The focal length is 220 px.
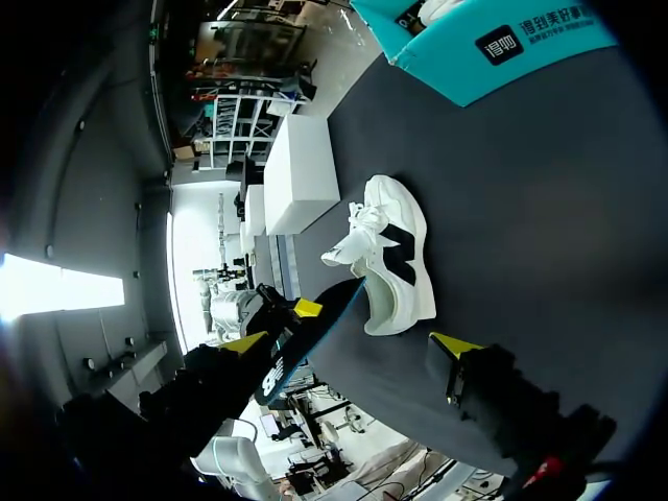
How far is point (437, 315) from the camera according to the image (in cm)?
35.5

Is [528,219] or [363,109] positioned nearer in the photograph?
[528,219]

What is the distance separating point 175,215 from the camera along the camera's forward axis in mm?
3728

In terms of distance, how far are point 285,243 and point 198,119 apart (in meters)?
3.078

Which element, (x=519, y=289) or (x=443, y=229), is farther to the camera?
(x=443, y=229)

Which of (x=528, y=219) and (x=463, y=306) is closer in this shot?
(x=528, y=219)

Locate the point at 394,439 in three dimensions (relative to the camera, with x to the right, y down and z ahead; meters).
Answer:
(0.457, 1.888, 1.640)

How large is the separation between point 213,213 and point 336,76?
377.4 cm

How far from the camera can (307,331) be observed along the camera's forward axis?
0.299 meters

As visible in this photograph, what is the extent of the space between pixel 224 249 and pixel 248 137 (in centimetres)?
222.6

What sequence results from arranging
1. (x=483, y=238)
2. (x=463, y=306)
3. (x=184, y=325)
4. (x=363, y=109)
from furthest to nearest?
(x=184, y=325) → (x=363, y=109) → (x=463, y=306) → (x=483, y=238)

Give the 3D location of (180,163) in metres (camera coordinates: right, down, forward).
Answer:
(-4.021, -2.217, 3.683)

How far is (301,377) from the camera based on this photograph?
207.5 cm

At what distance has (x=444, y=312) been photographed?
0.343 m

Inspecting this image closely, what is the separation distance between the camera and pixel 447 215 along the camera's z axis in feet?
1.060

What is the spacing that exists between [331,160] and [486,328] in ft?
1.887

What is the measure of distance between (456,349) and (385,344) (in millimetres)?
440

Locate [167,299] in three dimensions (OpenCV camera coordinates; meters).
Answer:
(-3.835, 0.889, 3.371)

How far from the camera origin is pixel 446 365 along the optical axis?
7.9 centimetres

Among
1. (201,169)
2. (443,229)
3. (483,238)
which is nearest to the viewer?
(483,238)

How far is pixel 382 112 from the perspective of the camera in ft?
1.347

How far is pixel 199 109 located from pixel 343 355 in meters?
3.635

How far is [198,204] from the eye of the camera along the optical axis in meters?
3.979
